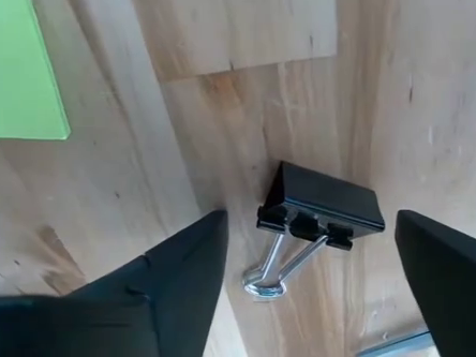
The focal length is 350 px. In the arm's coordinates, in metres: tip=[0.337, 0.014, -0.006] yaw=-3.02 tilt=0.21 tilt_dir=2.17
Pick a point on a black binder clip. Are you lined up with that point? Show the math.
Black binder clip: pixel (321, 217)
Going straight down, the gripper lands at: (318, 223)
Offset right in the image ≈ -0.002 m
Offset up in the image ≈ 0.011 m
Image right, in the arm's axes = (cos(yaw), sin(yaw)) = (cos(-3.02), sin(-3.02)) = (-0.993, -0.121)
Image up, in the arm's axes = (-sin(yaw), cos(yaw)) = (0.121, -0.993)
Move = offset right × image right + offset up × image up = -0.002 × (-0.993, -0.121) + 0.011 × (0.121, -0.993) = (0.003, -0.011) m
New position = tip + move = (0.337, 0.014) + (0.003, -0.011) = (0.340, 0.003) m
Length of the move = √(0.003² + (-0.011)²) = 0.011 m
Lined up (within 0.02 m)? 0.011 < 0.02, so yes
